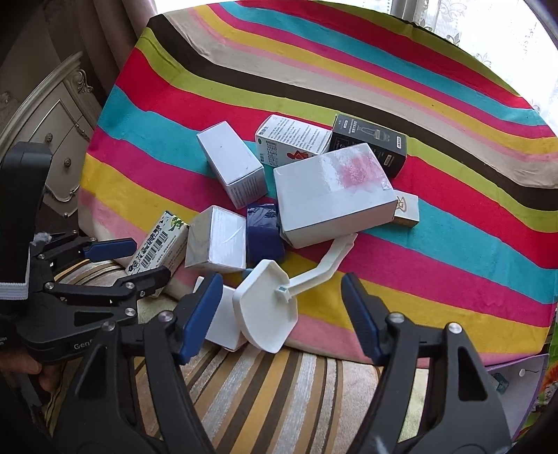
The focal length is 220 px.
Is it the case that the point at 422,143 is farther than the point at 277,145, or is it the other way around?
the point at 422,143

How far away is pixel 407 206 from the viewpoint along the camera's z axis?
0.184 metres

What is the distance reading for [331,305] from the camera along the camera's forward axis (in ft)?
0.532

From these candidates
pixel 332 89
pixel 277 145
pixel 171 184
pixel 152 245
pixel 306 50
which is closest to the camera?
pixel 152 245

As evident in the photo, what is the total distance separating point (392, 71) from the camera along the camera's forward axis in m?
0.336

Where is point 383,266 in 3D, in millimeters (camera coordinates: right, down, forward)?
(91, 45, 176)

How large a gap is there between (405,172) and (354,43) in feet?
1.172

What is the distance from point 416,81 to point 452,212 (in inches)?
12.74

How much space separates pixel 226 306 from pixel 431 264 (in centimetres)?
19.1

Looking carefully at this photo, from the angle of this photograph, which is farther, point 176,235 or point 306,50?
point 306,50

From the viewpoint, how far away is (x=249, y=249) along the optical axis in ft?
0.531

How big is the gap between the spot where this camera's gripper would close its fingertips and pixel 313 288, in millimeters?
52

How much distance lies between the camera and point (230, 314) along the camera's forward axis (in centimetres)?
12.5

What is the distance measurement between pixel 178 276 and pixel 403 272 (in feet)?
0.680

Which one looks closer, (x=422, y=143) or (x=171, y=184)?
(x=171, y=184)

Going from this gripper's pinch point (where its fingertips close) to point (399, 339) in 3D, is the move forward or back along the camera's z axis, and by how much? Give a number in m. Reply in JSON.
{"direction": "back", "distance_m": 0.069}

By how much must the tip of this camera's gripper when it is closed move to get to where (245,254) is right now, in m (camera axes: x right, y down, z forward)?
(-0.029, -0.009, 0.029)

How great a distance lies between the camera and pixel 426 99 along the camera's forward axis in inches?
12.11

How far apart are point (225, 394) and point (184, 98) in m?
0.368

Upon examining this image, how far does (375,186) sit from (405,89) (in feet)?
1.096

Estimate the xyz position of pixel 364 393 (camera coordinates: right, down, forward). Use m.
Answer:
(0.058, 0.125, 0.105)

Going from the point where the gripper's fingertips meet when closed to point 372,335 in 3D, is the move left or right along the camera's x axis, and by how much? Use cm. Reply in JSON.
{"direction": "right", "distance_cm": 3.4}

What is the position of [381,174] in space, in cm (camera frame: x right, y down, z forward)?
(7.6, -3.3, 15.0)

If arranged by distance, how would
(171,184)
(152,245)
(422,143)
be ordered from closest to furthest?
1. (152,245)
2. (171,184)
3. (422,143)

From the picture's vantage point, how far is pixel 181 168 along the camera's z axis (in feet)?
0.762

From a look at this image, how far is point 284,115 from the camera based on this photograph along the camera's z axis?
0.891 feet

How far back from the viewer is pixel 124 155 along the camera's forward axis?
0.723ft
